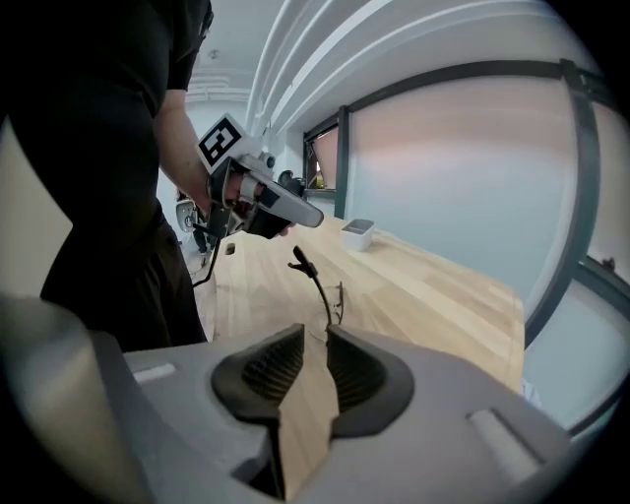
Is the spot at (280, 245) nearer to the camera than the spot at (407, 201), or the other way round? The spot at (280, 245).
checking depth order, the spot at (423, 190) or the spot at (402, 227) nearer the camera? The spot at (423, 190).
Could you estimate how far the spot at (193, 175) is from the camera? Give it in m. ~0.162 m.
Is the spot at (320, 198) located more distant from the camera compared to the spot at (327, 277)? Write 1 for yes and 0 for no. 1
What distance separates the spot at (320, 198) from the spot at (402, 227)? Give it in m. ~1.252 m.
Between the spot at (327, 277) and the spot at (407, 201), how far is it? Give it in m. ~0.951 m.
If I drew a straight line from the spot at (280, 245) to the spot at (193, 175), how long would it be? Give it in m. ~0.375 m.
